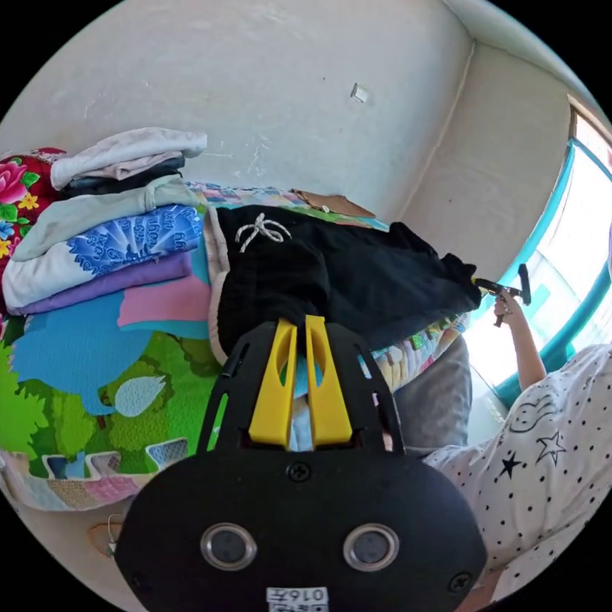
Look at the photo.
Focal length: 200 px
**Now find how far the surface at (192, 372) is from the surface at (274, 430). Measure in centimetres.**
Roughly 20.7 cm

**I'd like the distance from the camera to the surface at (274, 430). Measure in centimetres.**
Roughly 6.0 cm

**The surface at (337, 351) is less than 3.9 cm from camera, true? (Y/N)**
N

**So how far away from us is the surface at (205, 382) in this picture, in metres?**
Roughly 0.214 m

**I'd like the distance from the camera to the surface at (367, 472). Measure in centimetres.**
Roughly 4.3 cm

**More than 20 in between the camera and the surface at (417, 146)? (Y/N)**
Y

